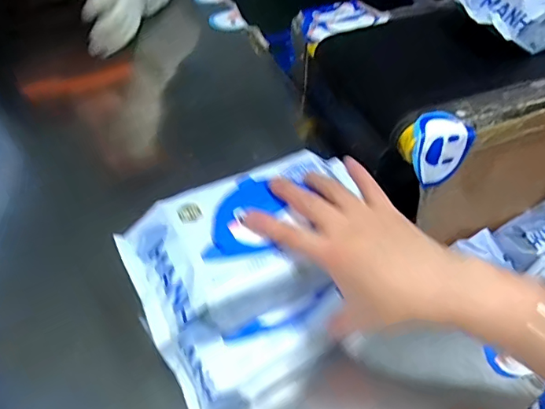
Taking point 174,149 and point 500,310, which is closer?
point 500,310

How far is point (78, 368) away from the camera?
873mm

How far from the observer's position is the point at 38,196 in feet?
3.025

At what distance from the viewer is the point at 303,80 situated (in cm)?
76.3

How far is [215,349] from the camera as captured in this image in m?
0.410

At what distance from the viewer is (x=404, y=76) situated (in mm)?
680

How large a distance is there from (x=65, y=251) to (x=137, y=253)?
586 millimetres

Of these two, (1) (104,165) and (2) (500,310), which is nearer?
(2) (500,310)

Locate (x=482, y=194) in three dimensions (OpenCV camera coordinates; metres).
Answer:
(0.307, -0.014, 0.713)

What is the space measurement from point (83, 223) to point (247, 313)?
2.180 ft

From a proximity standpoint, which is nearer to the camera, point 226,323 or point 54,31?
point 226,323

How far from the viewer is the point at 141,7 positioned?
0.790 metres

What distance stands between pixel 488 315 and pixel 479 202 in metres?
0.434

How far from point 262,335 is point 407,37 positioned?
1.564 feet

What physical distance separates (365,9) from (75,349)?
76.1 cm

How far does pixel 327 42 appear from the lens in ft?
2.291

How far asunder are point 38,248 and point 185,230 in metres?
0.624

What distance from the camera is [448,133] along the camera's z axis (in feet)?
1.758

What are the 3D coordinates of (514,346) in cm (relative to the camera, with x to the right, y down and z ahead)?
(16.2, 9.5, 32.6)

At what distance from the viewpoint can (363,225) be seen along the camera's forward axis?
0.359m

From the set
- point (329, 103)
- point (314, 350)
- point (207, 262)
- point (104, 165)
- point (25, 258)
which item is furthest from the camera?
point (104, 165)

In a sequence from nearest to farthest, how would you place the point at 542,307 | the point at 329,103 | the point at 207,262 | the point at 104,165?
the point at 542,307 < the point at 207,262 < the point at 329,103 < the point at 104,165

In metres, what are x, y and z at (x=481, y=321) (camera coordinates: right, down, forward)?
(0.142, 0.079, 0.330)
